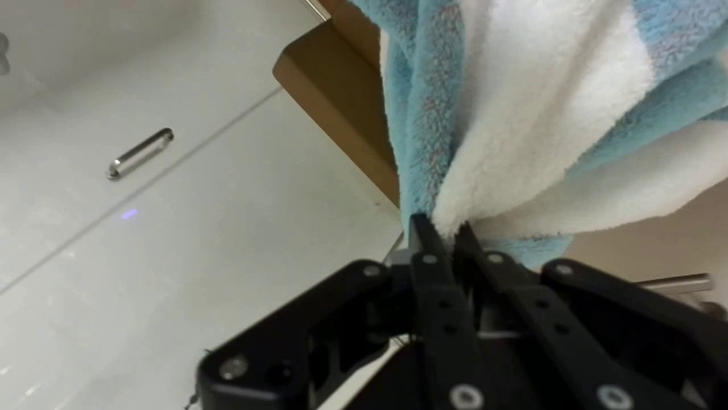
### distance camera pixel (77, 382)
Pixel (77, 382) sits about 130.2 cm away.

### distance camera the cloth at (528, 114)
The cloth at (528, 114) sits about 14.6 cm away.

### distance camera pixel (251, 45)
Pixel (251, 45) sits about 182.4 cm away.

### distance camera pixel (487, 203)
Pixel (487, 203) sits about 15.8 cm away.

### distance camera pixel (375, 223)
Pixel (375, 223) sits about 183.8 cm away.

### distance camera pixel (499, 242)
Pixel (499, 242) sits about 16.7 cm away.

